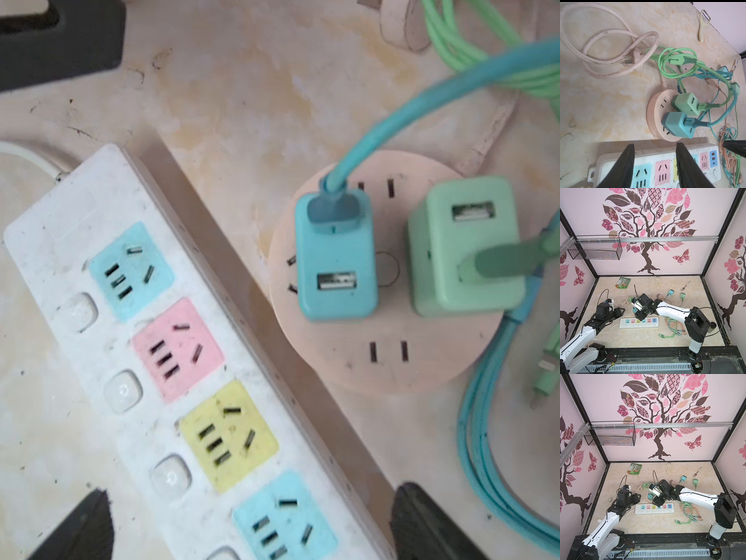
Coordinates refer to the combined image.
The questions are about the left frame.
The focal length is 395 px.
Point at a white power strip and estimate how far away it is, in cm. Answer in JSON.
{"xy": [82, 234], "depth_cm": 19.5}
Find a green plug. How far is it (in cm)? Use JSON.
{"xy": [464, 246], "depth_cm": 12.6}
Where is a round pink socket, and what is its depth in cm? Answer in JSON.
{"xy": [387, 367], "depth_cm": 16.6}
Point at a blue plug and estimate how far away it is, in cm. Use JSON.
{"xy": [336, 270], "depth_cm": 13.1}
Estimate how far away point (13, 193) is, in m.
0.240
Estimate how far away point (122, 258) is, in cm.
19.0
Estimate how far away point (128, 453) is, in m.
0.179
